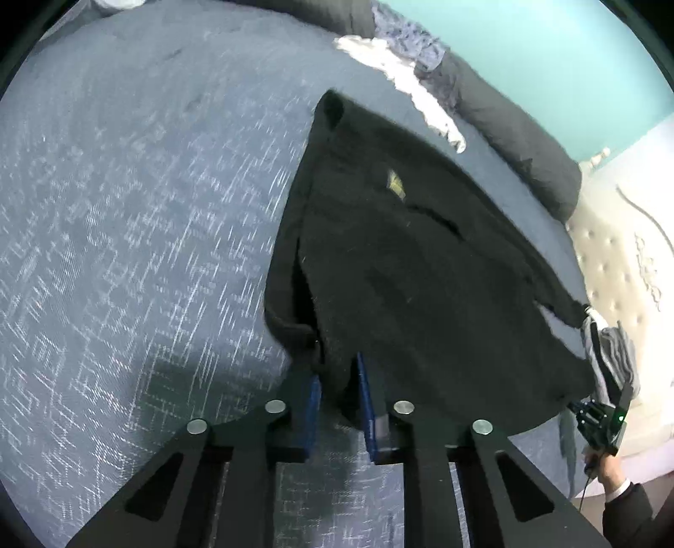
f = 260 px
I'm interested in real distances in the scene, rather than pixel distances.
**how far between the spot at pixel (x=364, y=506) and the spot at pixel (x=436, y=114)
A rough figure will do.**
~72 cm.

**Tell me the depth offset from the spot at pixel (x=353, y=267) to the spot at pixel (x=528, y=323). A rough figure will do.**
~12 cm.

**How far apart, point to point, are the spot at pixel (x=493, y=172) and the spot at pixel (x=462, y=194)? A rough figure will do.**
~44 cm.

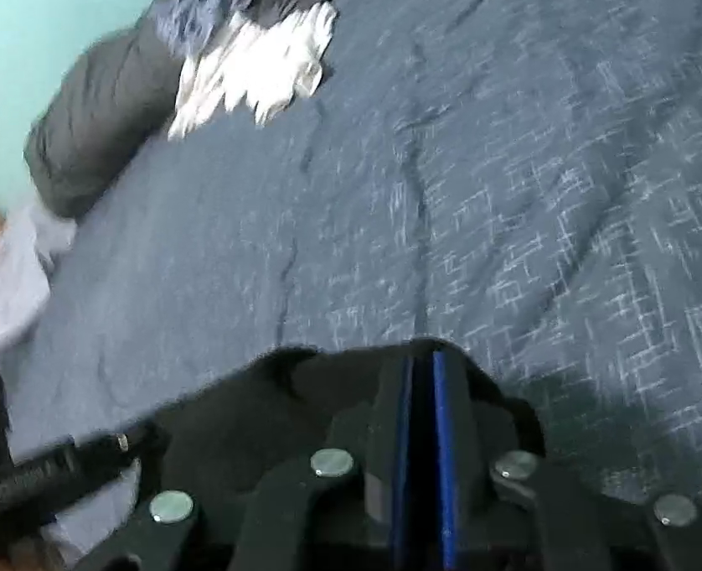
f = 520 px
**how far between the spot at pixel (x=562, y=89) and the spot at pixel (x=255, y=194)
A rough figure will do.**
~30 cm.

**How far apart, point to point, are the spot at pixel (x=242, y=197) and the spot at pixel (x=256, y=119)? A rough figure will do.**
~14 cm.

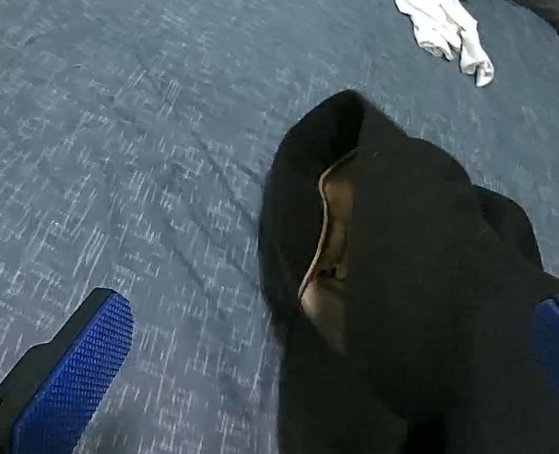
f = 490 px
**how far between the spot at pixel (x=236, y=305) and the spot at pixel (x=184, y=17)
A rough figure will do.**
~26 cm.

**How far apart, point to point, are the spot at pixel (x=444, y=234) and the spot at pixel (x=523, y=92)? A rough figure will do.**
~48 cm.

